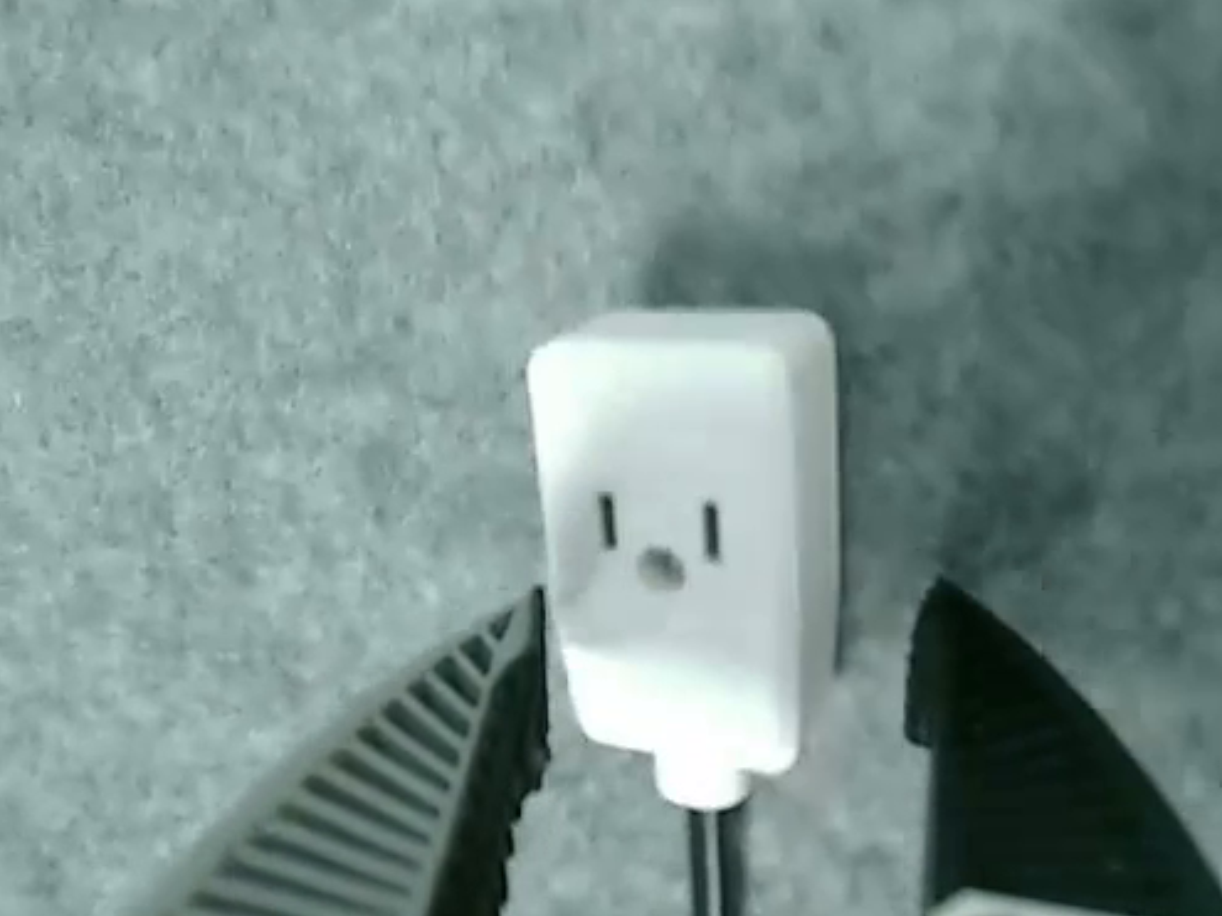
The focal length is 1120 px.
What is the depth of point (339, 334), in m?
0.175
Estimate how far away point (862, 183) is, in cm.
14.5
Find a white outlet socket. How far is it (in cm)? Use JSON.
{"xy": [682, 480], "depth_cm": 13.3}
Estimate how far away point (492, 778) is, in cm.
10.2
